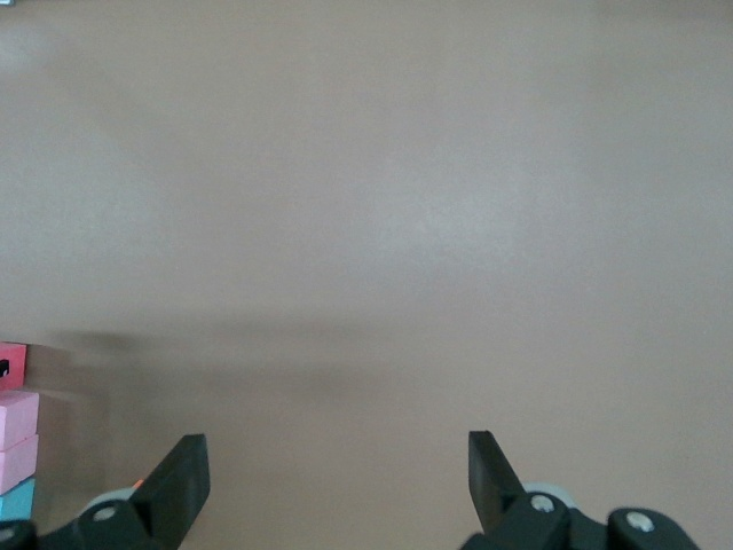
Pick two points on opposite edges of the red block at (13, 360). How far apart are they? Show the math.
Real span: about 6.8 cm
Edge pixels: (13, 343), (13, 389)
Span in pixels = 389 - 343 = 46 px
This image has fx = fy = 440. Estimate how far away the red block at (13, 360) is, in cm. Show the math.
Distance = focal length * real span / span in pixels = 440 * 6.8 / 46 = 65.0 cm
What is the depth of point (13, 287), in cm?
66.5
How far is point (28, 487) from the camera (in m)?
0.661
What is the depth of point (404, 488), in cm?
66.0
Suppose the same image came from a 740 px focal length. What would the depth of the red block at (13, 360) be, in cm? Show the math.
Distance = focal length * real span / span in pixels = 740 * 6.8 / 46 = 109.4 cm
